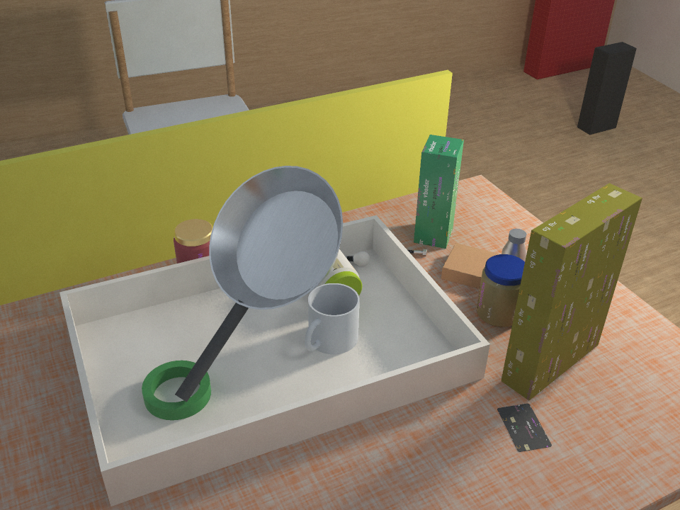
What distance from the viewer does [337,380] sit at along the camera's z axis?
3.923 ft

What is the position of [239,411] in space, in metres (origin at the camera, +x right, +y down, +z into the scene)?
(-0.155, 0.241, 1.142)

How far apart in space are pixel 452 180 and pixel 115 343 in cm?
67.8

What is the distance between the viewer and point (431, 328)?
1299 mm

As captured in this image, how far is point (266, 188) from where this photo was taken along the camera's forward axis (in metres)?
1.231

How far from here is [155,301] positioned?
133.6cm

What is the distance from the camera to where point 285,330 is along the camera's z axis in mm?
1290

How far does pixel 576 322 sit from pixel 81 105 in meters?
2.917

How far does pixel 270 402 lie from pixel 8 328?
50.0cm

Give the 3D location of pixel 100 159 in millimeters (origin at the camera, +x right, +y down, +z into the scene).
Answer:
(-473, -189, 1459)

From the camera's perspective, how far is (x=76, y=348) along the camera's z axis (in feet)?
3.760

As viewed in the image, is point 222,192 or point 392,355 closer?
point 392,355

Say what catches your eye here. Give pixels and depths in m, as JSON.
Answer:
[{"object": "bulb", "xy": [360, 258], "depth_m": 1.421}, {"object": "card", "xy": [524, 427], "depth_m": 1.125}]

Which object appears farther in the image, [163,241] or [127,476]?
[163,241]

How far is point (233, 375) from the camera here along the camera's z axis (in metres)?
1.203

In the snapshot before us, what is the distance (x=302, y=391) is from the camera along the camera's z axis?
1176mm

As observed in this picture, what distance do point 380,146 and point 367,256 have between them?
1.432 ft

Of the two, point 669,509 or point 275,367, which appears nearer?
point 275,367
